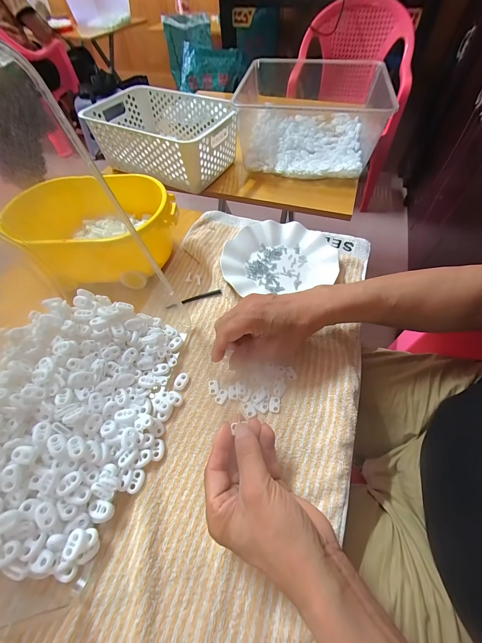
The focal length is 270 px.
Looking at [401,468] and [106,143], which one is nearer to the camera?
[401,468]

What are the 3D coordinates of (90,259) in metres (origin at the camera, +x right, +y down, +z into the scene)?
(-0.202, -0.083, 0.359)

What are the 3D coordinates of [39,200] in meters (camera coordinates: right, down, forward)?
(-0.322, -0.194, 0.428)

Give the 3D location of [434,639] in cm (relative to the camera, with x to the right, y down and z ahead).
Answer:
(17.0, 27.8, 23.5)

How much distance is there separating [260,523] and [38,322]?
30.7 centimetres

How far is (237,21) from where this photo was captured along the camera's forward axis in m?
1.190

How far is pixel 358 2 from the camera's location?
107.1cm

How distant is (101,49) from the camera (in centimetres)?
166.7

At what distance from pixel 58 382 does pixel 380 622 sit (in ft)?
1.115

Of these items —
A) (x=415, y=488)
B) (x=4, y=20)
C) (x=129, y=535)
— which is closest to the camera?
(x=129, y=535)

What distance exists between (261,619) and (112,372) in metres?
0.275

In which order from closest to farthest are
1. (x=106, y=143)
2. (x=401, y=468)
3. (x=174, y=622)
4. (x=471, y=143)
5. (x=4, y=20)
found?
(x=174, y=622), (x=401, y=468), (x=106, y=143), (x=471, y=143), (x=4, y=20)

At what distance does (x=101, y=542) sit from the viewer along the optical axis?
254 millimetres

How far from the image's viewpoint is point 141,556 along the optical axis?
0.245 meters

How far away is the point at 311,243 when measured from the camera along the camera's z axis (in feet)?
1.523

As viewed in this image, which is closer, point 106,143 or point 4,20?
point 106,143

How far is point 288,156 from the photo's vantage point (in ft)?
2.103

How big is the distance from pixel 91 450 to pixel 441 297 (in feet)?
1.352

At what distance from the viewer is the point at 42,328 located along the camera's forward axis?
0.307 m

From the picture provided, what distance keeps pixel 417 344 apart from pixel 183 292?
0.399 metres

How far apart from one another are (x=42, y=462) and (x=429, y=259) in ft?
4.688

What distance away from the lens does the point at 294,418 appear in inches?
12.37
